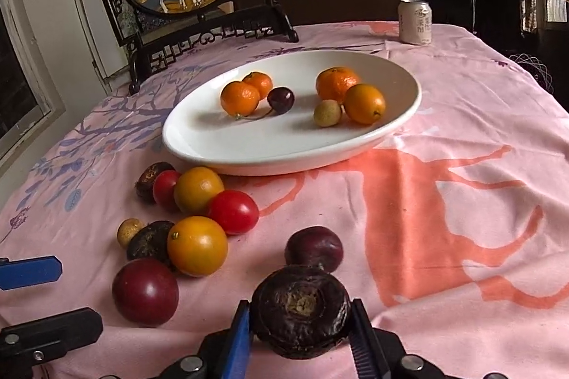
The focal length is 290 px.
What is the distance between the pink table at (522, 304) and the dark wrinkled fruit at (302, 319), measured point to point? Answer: 114 mm
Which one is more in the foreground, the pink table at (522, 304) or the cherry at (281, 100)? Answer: The pink table
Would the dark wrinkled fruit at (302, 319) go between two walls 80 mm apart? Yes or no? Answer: Yes
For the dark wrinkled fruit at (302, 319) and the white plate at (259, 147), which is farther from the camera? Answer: The white plate
